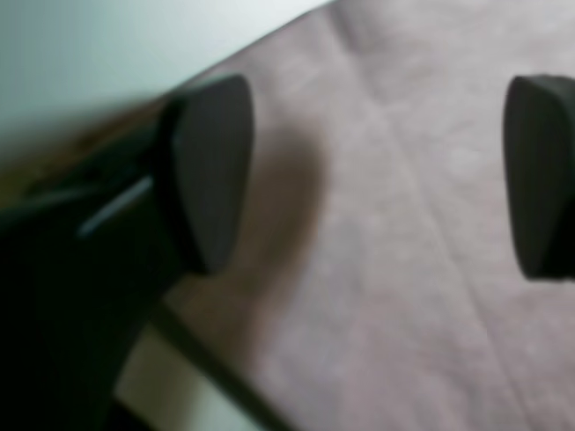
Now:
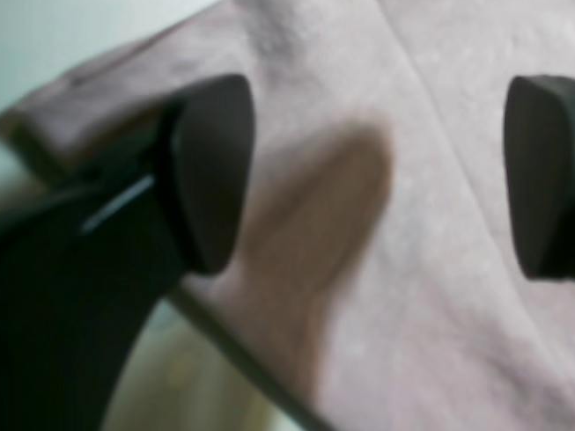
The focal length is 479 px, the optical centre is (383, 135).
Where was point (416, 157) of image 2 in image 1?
[384, 195]
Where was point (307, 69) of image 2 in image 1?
[287, 123]
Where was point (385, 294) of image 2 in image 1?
[357, 315]
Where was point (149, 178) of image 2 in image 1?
on the gripper
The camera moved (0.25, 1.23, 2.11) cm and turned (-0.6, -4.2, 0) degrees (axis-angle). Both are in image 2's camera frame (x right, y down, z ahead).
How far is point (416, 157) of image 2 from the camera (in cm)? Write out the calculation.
Match in image 1: (384, 195)
Lens distortion: small
Without the rotation = (384, 195) rotated by (0.6, 4.2, 0) degrees = (419, 190)
Disparity in y = 190 − 157 = 33 px
Pixels from centre = 190 − 135 = 55 px
Depth = (focal length × move down − pixels from centre × move ahead) / disparity = (479 × 1.23 − 55 × 2.11) / 33 = (589.17 − 116.05) / 33 = 473.12 / 33 = 14.3 cm
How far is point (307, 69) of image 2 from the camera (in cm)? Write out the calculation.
Match in image 1: (287, 123)
Lens distortion: small
Without the rotation = (287, 123) rotated by (0.6, 4.2, 0) degrees = (323, 118)
Disparity in y = 118 − 69 = 49 px
Pixels from centre = 118 − 135 = -17 px
Depth = (focal length × move down − pixels from centre × move ahead) / disparity = (479 × 1.23 − (-17) × 2.11) / 49 = (589.17 − (-35.87)) / 49 = 625.04 / 49 = 12.8 cm
